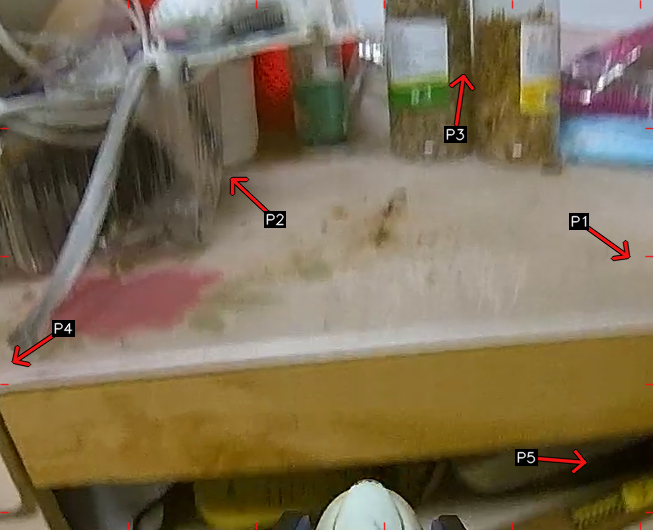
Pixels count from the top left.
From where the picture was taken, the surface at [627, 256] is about 11 inches away.
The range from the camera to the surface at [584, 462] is 15 inches.
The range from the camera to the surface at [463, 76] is 16 inches.
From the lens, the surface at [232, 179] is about 17 inches away.
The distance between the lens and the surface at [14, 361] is 9 inches.
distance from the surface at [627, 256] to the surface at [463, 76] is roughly 8 inches
